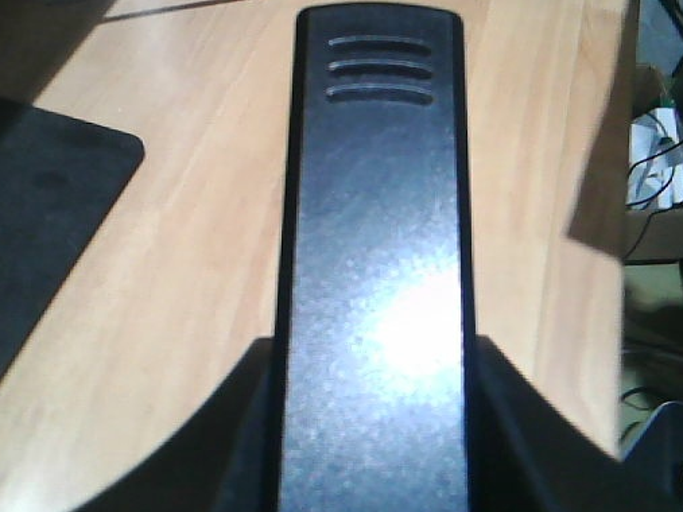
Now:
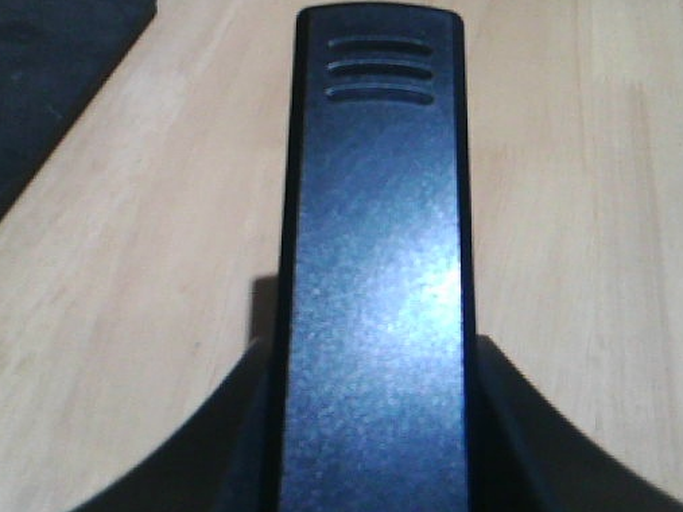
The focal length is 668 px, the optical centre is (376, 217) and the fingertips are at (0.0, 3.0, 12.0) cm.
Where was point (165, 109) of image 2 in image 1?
[144, 238]
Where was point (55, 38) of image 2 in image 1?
[77, 186]
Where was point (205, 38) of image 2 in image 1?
[176, 179]
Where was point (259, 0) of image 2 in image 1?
[215, 145]
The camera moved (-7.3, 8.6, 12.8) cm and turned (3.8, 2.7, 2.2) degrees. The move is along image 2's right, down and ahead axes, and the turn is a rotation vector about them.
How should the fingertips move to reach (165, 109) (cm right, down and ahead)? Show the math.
Same point in image 1: (144, 238)
Lens distortion: small
Corrected for the turn = (144, 238) rotated by (-3.8, -2.7, -2.2) degrees = (109, 293)
Shift in y = 293 − 109 = 184 px
Pixels from centre = 293 − 217 = 76 px
Depth = (focal length × move down − pixels from centre × move ahead) ÷ shift = (668 × 8.6 − 76 × 12.8) ÷ 184 = (5744.8 − 972.8) ÷ 184 = 4772 ÷ 184 = 25.9 cm
Right of the camera = (x − centre x) × depth ÷ focal length = (165 − 376) × 25.9 ÷ 668 = -8.2 cm
Down from the camera = (y − centre y) × depth ÷ focal length = (109 − 217) × 25.9 ÷ 668 = -4.2 cm
Offset = (right, down, depth) − fingertips = (-8.2, -4.2, 25.9) − (0.0, 3.0, 12.0) = (-8.2, -7.2, 13.9) cm
Between the fingers? no
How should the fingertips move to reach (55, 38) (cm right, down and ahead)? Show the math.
Same point in image 1: (77, 186)
Lens distortion: small
Corrected for the turn = (77, 186) rotated by (-3.8, -2.7, -2.2) degrees = (38, 242)
Shift in y = 242 − 38 = 204 px
Pixels from centre = 242 − 217 = 25 px
Depth = (focal length × move down − pixels from centre × move ahead) ÷ shift = (668 × 8.6 − 25 × 12.8) ÷ 204 = (5744.8 − 320) ÷ 204 = 5424.8 ÷ 204 = 26.6 cm
Right of the camera = (x − centre x) × depth ÷ focal length = (55 − 376) × 26.6 ÷ 668 = -12.8 cm
Down from the camera = (y − centre y) × depth ÷ focal length = (38 − 217) × 26.6 ÷ 668 = -7.1 cm
Offset = (right, down, depth) − fingertips = (-12.8, -7.1, 26.6) − (0.0, 3.0, 12.0) = (-12.8, -10.1, 14.6) cm
Between the fingers? no
